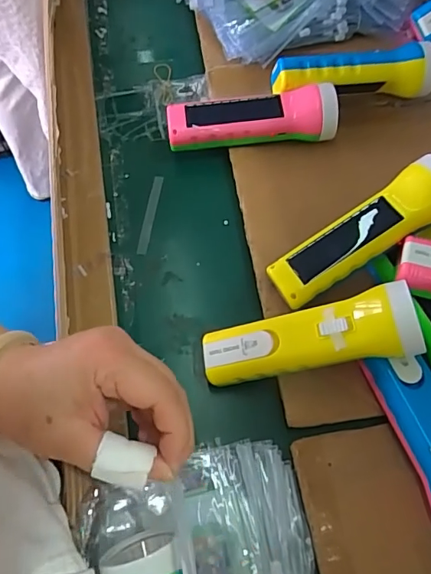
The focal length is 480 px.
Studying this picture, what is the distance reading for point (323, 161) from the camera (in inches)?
19.49

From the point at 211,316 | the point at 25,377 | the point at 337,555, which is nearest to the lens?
the point at 25,377

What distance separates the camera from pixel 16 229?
1.458 m

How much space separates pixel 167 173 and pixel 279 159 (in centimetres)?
11.5

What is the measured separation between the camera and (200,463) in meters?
0.370

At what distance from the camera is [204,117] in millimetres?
463

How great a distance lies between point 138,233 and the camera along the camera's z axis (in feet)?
1.478

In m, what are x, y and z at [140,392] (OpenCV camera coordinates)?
(-0.039, 0.055, 0.251)

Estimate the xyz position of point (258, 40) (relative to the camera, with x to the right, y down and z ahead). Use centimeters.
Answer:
(4.5, -26.2, 49.8)

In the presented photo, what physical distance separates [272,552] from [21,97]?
909mm

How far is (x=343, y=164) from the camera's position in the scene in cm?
49.9

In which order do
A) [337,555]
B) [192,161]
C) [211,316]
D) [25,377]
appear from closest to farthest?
[25,377] → [337,555] → [211,316] → [192,161]

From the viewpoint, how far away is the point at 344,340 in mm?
336

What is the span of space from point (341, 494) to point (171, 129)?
1.117ft

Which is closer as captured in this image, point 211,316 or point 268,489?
point 268,489

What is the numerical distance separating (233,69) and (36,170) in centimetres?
74.2

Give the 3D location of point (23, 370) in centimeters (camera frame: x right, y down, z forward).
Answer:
(-10.6, 4.6, 26.5)

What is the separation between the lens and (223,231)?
453 millimetres

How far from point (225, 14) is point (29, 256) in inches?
47.21

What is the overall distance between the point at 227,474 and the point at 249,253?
0.609 ft

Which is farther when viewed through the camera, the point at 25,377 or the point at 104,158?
the point at 104,158

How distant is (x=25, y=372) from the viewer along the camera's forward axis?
26.5 cm

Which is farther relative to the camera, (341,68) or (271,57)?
(271,57)
